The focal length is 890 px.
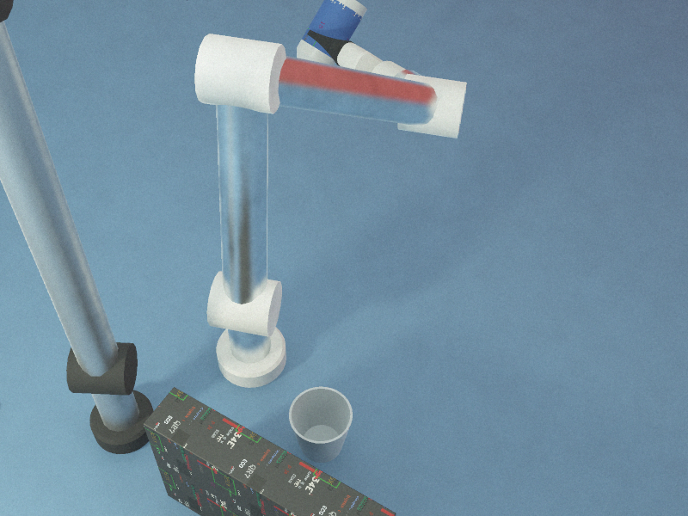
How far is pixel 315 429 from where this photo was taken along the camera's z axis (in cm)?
120.4

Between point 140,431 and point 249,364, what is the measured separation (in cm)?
17.2

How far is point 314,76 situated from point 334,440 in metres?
0.449

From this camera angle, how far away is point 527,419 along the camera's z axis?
1222 millimetres

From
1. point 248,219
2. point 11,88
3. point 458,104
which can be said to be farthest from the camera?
point 458,104

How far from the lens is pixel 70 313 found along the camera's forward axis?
3.127 ft

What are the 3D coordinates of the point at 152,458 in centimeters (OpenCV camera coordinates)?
(-25.4, 26.7, 117.8)

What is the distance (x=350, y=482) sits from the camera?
1.161 m

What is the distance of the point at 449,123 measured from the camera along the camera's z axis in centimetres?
115.9

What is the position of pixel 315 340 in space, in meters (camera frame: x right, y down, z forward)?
(-0.042, 0.120, 1.299)

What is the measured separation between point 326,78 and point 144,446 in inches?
21.67

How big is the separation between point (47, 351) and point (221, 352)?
0.851 ft

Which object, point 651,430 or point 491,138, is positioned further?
point 491,138

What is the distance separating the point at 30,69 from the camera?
1.671 metres

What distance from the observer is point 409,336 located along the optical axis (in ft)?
4.279

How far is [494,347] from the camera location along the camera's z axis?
1.295 m

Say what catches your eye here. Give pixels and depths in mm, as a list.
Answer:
- bottle (331, 26): 1378 mm
- cup (321, 422): 1205 mm

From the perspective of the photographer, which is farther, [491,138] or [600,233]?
[491,138]
